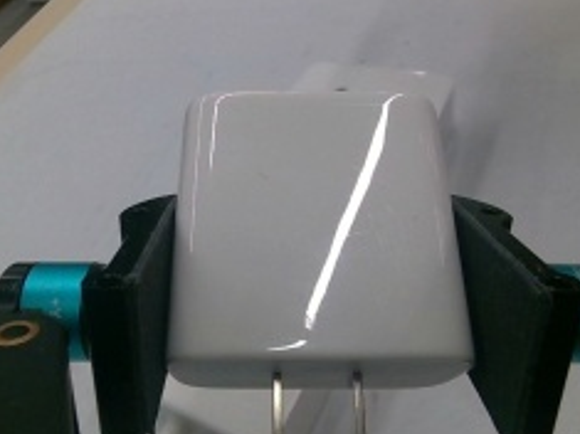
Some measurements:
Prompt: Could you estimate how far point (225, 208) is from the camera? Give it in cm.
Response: It's roughly 9.0 cm from the lens.

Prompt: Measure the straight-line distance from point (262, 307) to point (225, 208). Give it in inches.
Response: Somewhere around 0.7 in.

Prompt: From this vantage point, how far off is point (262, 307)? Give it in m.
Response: It's roughly 0.084 m from the lens.

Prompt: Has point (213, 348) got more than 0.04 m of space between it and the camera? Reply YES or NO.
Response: YES

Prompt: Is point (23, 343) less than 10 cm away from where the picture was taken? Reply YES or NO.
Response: YES

